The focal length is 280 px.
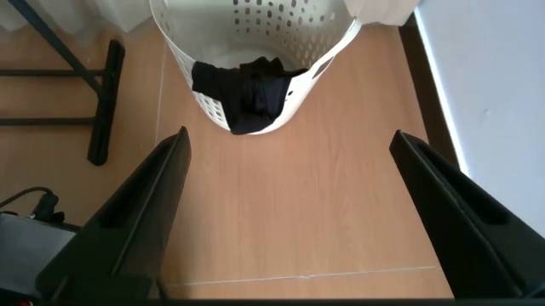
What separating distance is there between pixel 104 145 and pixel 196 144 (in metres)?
0.257

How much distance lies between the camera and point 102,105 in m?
0.809

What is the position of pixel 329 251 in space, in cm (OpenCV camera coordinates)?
(15.6, 26.3, 74.4)

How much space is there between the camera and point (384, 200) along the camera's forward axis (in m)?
0.805

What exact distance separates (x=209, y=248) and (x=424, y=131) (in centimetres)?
75.3

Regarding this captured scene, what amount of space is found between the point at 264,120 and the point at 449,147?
0.599m

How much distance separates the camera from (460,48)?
0.759 metres

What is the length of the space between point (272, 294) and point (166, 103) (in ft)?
2.069

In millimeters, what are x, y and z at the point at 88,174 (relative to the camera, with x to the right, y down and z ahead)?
(-511, 58, 763)

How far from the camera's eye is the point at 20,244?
45.9 centimetres

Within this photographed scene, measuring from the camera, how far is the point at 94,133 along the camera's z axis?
0.781m

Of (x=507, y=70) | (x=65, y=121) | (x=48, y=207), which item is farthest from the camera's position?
(x=65, y=121)

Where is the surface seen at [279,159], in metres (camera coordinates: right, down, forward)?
(0.025, 0.016, 0.820)

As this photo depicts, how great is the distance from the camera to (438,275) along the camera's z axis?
745 millimetres

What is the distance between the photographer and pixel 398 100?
924 mm

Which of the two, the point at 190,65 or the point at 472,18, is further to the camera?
the point at 472,18

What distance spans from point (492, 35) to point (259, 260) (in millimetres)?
807

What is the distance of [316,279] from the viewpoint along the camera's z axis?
2.357 feet

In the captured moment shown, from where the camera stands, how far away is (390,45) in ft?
3.279

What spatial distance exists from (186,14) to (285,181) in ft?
1.707

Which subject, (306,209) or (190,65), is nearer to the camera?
(190,65)

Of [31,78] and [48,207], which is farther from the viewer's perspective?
[31,78]

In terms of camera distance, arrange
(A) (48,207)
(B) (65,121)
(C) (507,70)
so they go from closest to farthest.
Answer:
(A) (48,207) → (C) (507,70) → (B) (65,121)
